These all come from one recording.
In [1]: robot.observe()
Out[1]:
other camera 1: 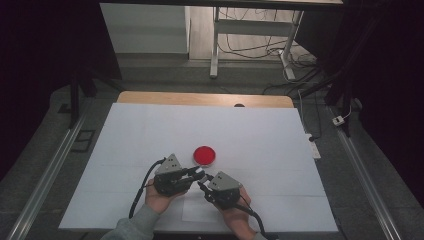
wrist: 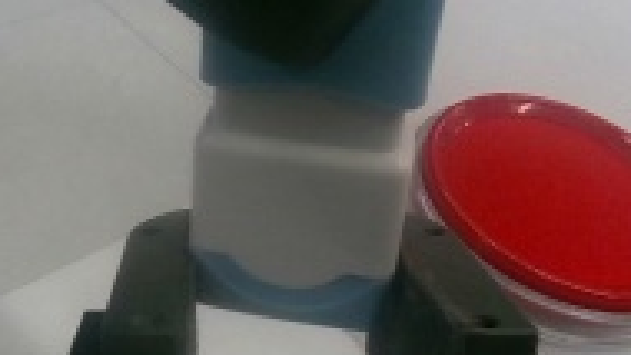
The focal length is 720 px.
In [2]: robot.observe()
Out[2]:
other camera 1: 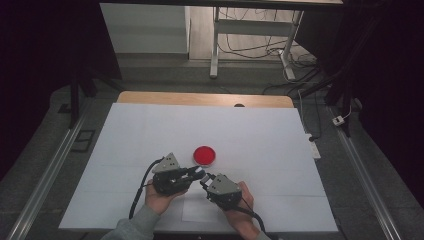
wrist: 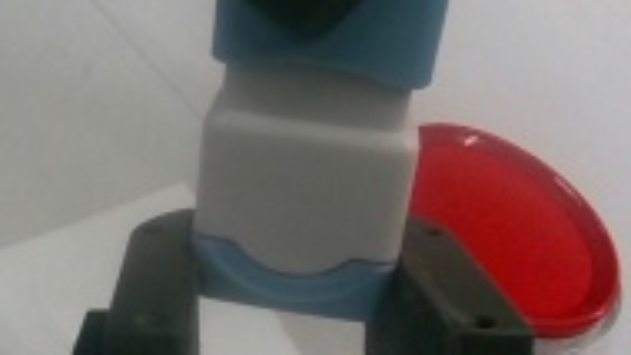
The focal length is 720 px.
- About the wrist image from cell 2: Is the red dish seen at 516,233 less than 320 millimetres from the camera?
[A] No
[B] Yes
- [B]
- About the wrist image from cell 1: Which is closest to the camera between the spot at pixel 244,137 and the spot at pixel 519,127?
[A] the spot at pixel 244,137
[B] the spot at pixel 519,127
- [A]
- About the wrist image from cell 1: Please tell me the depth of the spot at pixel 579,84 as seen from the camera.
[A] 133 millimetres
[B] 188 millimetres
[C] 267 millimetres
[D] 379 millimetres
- [C]
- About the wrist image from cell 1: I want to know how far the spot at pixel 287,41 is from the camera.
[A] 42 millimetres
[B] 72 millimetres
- [B]
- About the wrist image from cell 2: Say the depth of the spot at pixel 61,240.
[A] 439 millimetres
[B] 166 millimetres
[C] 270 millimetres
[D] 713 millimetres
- [B]
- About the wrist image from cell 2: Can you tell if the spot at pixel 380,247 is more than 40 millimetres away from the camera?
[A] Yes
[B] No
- [A]
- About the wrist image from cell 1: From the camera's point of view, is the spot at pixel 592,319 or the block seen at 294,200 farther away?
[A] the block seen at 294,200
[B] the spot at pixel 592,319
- [B]
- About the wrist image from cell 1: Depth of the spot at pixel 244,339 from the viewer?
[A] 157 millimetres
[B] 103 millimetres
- [A]
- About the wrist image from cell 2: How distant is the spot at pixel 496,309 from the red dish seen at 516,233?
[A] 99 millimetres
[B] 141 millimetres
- [B]
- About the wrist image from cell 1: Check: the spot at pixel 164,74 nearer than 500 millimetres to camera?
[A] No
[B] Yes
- [B]
